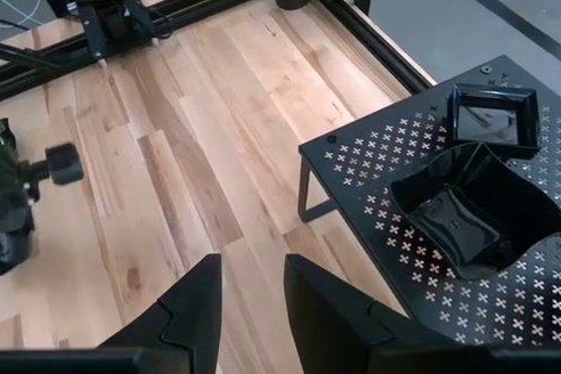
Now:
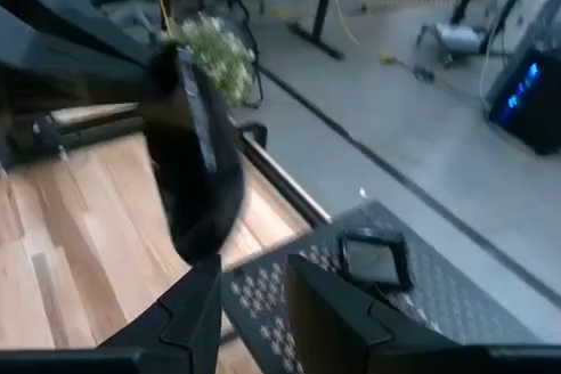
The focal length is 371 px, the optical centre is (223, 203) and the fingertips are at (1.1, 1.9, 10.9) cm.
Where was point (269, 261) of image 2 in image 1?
[365, 131]
